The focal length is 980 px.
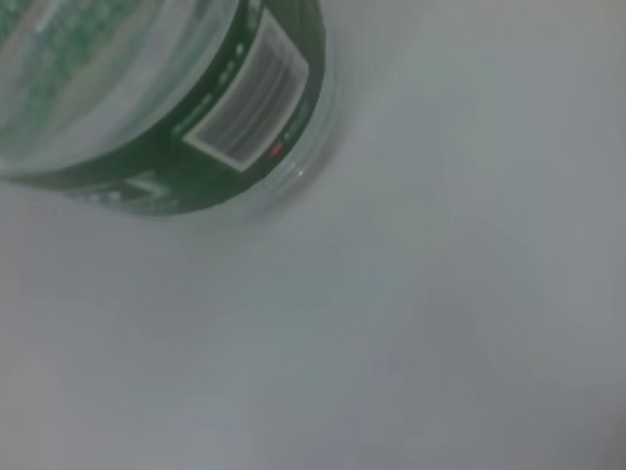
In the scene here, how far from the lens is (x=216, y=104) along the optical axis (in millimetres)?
133

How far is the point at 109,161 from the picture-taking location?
12.8 centimetres

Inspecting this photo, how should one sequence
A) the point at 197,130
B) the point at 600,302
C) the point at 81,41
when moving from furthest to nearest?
the point at 600,302 → the point at 197,130 → the point at 81,41

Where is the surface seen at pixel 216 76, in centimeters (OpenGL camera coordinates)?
(-1.2, 2.0, -12.8)

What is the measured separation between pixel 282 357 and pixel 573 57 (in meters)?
0.083

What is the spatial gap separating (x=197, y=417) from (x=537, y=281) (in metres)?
0.073

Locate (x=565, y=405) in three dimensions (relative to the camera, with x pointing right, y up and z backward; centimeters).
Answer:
(4.8, -3.3, -18.6)

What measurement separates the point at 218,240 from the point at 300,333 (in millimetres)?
26

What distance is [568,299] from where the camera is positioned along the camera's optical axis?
0.188m

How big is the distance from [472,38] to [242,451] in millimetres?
95

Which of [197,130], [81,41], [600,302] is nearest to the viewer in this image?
[81,41]

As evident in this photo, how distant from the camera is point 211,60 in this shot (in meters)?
0.124

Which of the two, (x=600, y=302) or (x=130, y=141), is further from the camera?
(x=600, y=302)

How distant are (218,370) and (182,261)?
2.3cm

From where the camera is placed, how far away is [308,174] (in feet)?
0.655

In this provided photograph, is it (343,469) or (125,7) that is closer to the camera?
(125,7)

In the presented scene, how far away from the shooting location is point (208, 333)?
0.659 feet

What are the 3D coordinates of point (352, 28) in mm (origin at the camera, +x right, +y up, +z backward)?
(8, 42, -201)

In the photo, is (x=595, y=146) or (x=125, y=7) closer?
(x=125, y=7)

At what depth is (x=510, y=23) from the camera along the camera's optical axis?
0.640ft

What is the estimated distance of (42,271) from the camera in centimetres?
20.9

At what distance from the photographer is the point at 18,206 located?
21.1cm

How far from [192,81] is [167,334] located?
89 millimetres
